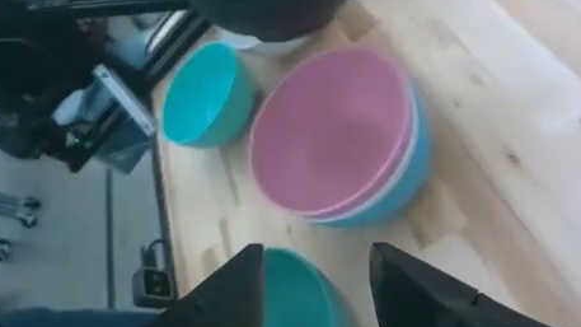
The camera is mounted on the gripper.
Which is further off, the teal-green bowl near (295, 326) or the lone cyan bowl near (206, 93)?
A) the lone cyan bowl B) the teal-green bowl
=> A
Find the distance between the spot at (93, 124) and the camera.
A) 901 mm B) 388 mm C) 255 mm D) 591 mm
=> A
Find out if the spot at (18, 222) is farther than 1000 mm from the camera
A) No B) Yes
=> B
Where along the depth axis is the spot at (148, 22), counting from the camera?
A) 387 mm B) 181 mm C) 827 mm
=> C
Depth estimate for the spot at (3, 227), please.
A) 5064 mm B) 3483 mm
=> B
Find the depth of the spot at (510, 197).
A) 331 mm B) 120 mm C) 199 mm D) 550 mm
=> A
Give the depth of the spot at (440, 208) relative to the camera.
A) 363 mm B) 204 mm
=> A
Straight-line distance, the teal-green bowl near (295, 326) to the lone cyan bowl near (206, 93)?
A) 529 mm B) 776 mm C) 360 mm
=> C
